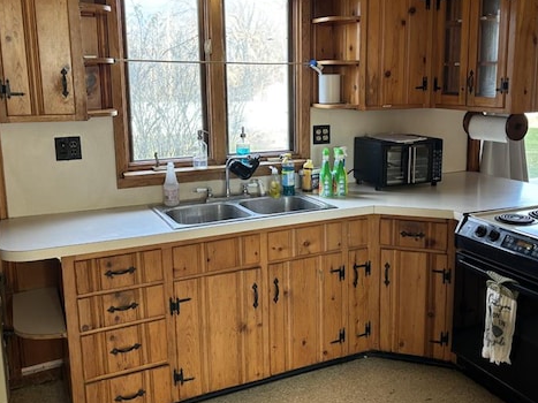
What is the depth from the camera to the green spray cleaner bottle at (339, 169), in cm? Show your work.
Edge pixels: (338, 147), (341, 197)
Physical span across the view ≈ 27.6 cm
Apparent span = sqrt((341 - 338)^2 + (197 - 147)^2) = 50 px
Focal length ≈ 560 px
Distance from the camera = focal length * physical span / apparent span = 560 * 27.6 / 50 = 309.1 cm
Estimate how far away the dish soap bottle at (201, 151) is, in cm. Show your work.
Edge pixels: (199, 129), (200, 169)
Physical span across the view ≈ 21.4 cm
Apparent span = sqrt((200 - 199)^2 + (169 - 129)^2) = 40 px
Distance from the camera = focal length * physical span / apparent span = 560 * 21.4 / 40 = 299.6 cm
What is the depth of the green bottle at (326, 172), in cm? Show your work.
Edge pixels: (325, 147), (325, 197)
Physical span across the view ≈ 27.5 cm
Apparent span = 197 - 147 = 50 px
Distance from the camera = focal length * physical span / apparent span = 560 * 27.5 / 50 = 308.0 cm
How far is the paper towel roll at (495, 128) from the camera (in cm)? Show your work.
Edge pixels: (462, 126), (528, 128)
Physical span across the view ≈ 36.6 cm
Apparent span = sqrt((528 - 462)^2 + (128 - 126)^2) = 66 px
Distance from the camera = focal length * physical span / apparent span = 560 * 36.6 / 66 = 310.5 cm
